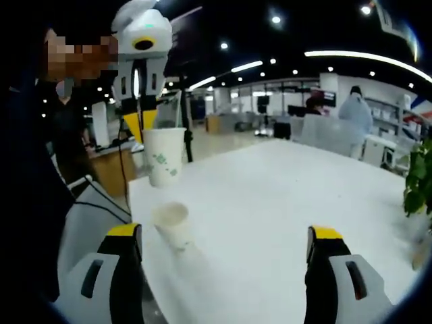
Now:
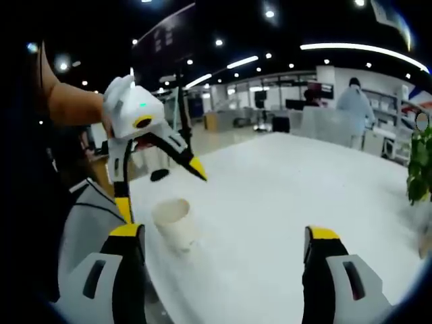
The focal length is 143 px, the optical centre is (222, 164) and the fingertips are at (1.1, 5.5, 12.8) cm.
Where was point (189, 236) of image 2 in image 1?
[186, 239]
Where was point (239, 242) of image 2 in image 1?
[236, 247]
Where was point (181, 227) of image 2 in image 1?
[179, 230]
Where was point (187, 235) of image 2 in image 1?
[184, 238]
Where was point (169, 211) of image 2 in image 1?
[166, 214]
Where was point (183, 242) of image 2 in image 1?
[181, 245]
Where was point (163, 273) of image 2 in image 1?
[159, 273]
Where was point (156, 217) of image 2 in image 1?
[154, 219]
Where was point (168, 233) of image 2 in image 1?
[165, 236]
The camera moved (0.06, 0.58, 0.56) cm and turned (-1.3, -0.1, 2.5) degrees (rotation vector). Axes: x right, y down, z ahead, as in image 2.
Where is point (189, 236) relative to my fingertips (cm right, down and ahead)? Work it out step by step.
In image 1: (186, 239)
Lens distortion: too large to triangulate
Depth by eye ≈ 23.2 cm
Right of the camera ≈ -6.1 cm
Down from the camera ≈ 13.2 cm
From the fingertips = (right, down, depth) − fingertips = (-6.1, 13.2, 23.2) − (1.1, 5.5, 12.8) = (-7.2, 7.7, 10.4) cm
Between the fingers? no
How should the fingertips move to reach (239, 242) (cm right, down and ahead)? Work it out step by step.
In image 1: (236, 247)
Lens distortion: too large to triangulate
Depth by eye ≈ 27.3 cm
Right of the camera ≈ 3.7 cm
Down from the camera ≈ 16.9 cm
From the fingertips = (right, down, depth) − fingertips = (3.7, 16.9, 27.3) − (1.1, 5.5, 12.8) = (2.6, 11.4, 14.5) cm
Between the fingers? no
